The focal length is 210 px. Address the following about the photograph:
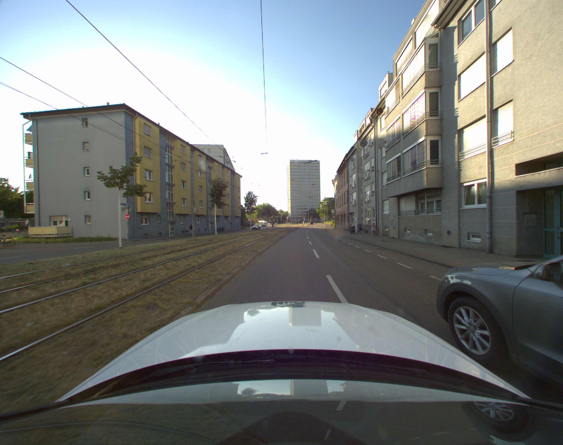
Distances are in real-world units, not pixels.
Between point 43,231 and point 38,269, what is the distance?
84.2ft

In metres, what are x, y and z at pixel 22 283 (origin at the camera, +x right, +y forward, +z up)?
(-6.12, 4.90, -1.42)

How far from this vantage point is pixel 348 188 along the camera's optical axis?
34.9 meters

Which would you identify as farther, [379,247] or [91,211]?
[91,211]

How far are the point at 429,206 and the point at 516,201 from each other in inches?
229

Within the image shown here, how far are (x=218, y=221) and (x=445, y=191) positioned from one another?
42706 mm

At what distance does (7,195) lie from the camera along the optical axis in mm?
37731

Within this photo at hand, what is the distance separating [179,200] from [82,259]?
84.4ft

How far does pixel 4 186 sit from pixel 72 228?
3018 centimetres

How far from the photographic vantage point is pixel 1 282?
4998mm

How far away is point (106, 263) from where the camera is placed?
7.42 metres

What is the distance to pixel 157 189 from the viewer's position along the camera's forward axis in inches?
1093

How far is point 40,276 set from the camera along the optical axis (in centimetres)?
561

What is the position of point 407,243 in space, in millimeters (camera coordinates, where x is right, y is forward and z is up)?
(8164, 14102, -1431)

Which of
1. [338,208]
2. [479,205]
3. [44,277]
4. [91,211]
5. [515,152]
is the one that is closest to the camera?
[44,277]

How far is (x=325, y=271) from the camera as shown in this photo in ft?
21.5

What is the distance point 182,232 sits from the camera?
34331 mm

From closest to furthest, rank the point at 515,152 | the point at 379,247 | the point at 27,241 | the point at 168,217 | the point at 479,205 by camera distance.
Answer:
the point at 515,152 < the point at 479,205 < the point at 379,247 < the point at 27,241 < the point at 168,217

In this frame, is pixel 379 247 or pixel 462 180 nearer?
pixel 462 180

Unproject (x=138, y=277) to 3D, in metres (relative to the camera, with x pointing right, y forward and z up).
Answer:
(-3.64, 5.23, -1.37)

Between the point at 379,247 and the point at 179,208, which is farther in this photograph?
the point at 179,208

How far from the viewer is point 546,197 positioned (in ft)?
25.6

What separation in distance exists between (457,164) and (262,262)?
11061mm
